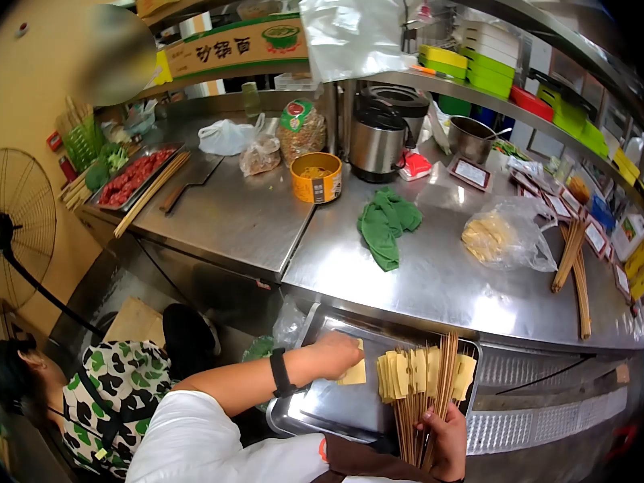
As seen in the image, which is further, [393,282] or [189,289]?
[189,289]

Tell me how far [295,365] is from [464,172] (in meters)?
0.72

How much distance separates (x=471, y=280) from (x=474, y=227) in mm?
134

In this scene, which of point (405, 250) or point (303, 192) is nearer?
point (405, 250)

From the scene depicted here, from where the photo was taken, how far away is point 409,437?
1.040ft

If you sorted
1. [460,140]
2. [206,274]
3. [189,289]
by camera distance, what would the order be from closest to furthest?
[460,140] → [206,274] → [189,289]

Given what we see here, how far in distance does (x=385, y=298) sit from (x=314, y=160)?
0.38m

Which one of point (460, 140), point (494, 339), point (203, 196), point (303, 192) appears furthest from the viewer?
point (460, 140)

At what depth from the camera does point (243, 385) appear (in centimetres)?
28.9

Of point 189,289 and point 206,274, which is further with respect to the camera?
point 189,289

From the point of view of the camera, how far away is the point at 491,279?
443 millimetres

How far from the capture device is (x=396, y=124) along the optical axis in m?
0.52

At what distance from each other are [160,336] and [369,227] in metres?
0.88

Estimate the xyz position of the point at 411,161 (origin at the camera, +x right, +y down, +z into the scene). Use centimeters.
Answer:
(25.5, -22.3, 63.9)

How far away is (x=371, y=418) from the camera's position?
0.39 meters

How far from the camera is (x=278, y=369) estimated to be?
32.1 centimetres

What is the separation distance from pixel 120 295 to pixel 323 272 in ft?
5.79

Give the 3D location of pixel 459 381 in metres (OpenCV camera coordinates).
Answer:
(0.275, 0.271, 0.372)

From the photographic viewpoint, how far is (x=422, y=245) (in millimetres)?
513

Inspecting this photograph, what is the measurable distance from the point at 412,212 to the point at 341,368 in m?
0.36

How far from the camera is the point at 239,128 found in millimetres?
758

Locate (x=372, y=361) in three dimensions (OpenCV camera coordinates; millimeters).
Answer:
(105, 242, 454)

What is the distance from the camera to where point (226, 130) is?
0.76 m
